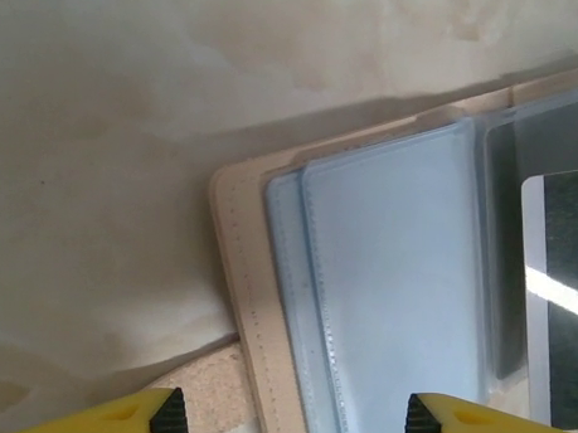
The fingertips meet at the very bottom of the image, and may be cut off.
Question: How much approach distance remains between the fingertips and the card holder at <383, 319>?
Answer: ~4.2 cm.

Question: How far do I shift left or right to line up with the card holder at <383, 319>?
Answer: Right: 2.3 cm.

